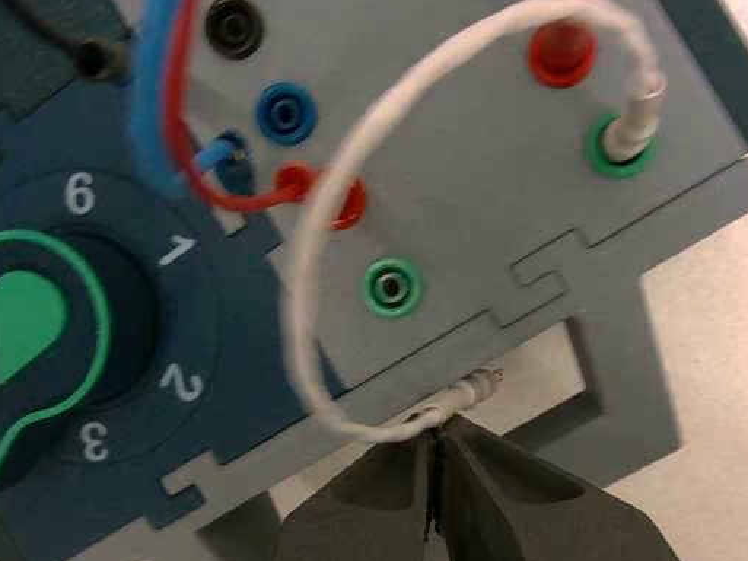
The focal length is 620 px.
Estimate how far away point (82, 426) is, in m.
0.16
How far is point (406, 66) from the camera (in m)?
0.14
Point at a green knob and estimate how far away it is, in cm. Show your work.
Pixel: (21, 353)
Endpoints: (16, 231), (33, 455)
Span in pixels = sqrt((33 - 16)^2 + (455 - 231)^2) = 225 px
True span ≈ 5.3 cm
Depth = focal length * true span / span in pixels = 620 * 5.3 / 225 = 14.6 cm
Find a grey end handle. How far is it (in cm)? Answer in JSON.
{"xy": [634, 397], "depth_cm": 13.7}
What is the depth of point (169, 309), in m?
0.15
